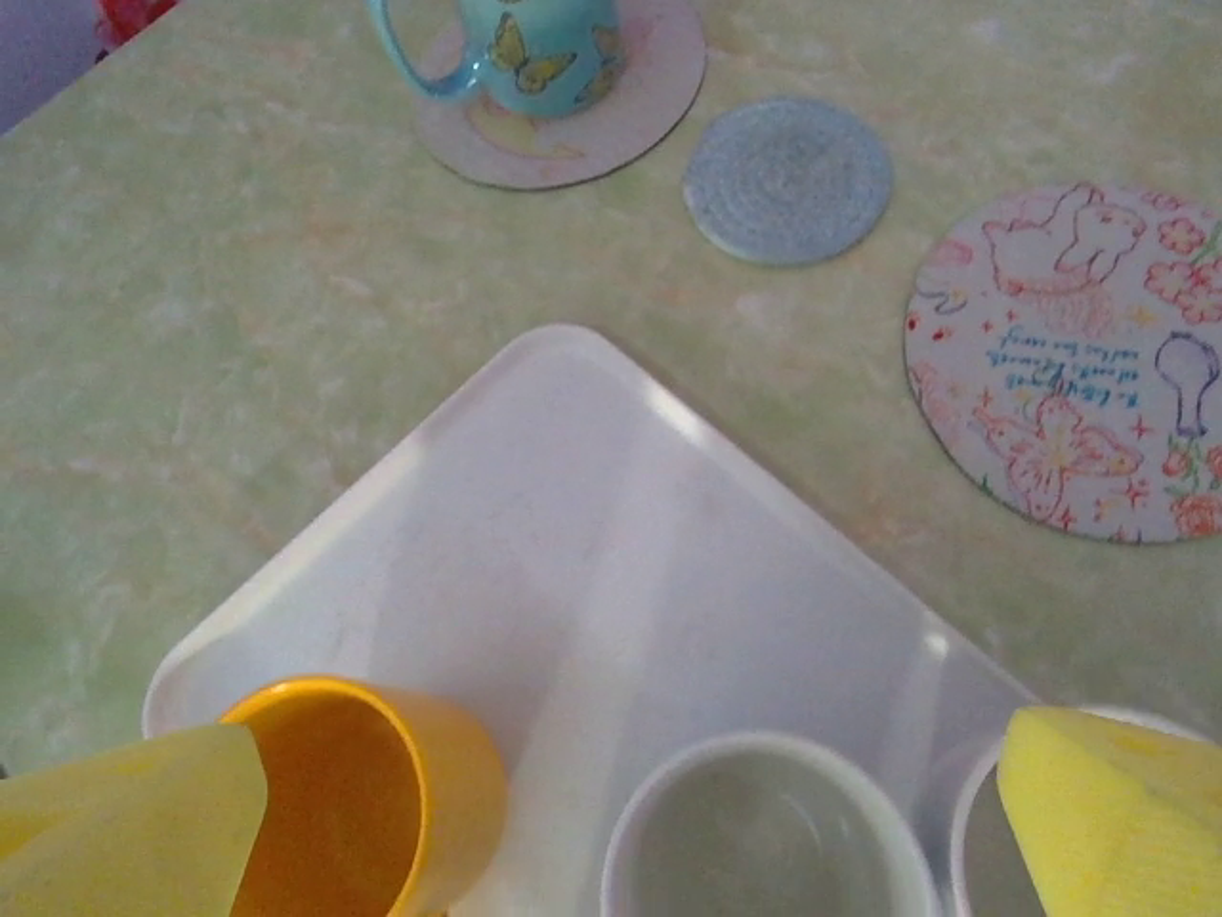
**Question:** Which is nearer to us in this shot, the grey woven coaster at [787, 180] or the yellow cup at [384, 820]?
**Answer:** yellow cup

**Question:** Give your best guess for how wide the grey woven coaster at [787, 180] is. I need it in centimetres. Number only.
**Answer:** 10.6

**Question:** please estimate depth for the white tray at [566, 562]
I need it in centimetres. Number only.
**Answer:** 33.0

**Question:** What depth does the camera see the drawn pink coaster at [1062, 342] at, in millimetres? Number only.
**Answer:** 336

